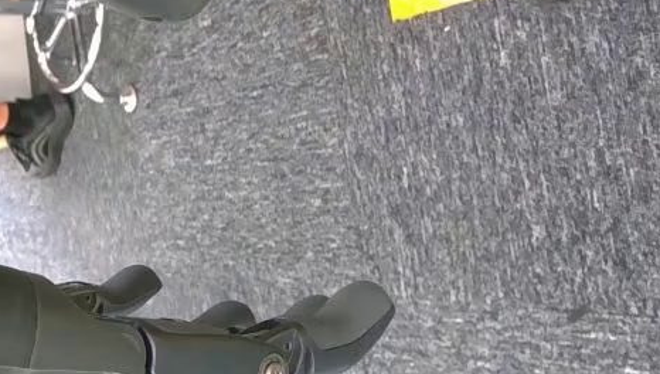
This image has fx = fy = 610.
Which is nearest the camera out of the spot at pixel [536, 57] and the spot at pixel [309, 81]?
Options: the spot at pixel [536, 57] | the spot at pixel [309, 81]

the spot at pixel [536, 57]

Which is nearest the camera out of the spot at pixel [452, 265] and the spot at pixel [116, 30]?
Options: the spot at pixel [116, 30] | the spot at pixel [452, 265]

the spot at pixel [452, 265]

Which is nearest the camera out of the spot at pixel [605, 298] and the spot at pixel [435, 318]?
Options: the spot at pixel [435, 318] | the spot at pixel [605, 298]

the spot at pixel [605, 298]

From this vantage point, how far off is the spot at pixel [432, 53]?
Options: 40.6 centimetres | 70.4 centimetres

70.4 centimetres

